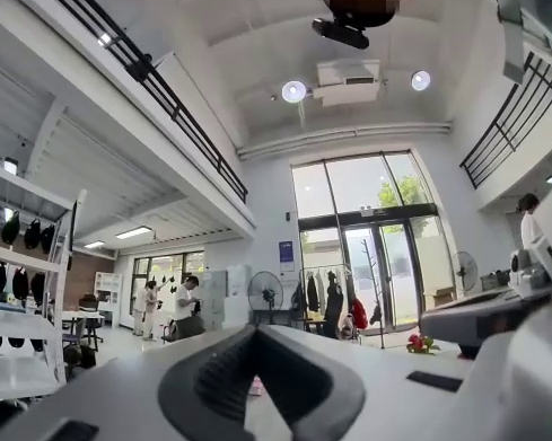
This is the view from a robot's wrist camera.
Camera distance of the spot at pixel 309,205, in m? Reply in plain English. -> Relative to the camera, the spot at pixel 309,205 sits at a depth of 4.40 meters.
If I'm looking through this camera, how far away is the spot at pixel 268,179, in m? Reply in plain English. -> The photo places the spot at pixel 268,179 at a depth of 4.71 meters.
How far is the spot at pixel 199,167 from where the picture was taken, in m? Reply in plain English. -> The distance between the lens and the spot at pixel 199,167 is 2.15 meters.
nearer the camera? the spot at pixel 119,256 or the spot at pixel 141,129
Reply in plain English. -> The spot at pixel 119,256 and the spot at pixel 141,129 differ in depth, and the closer of them is the spot at pixel 141,129.
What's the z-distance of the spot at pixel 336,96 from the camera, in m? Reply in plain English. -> The spot at pixel 336,96 is at a depth of 3.72 meters.
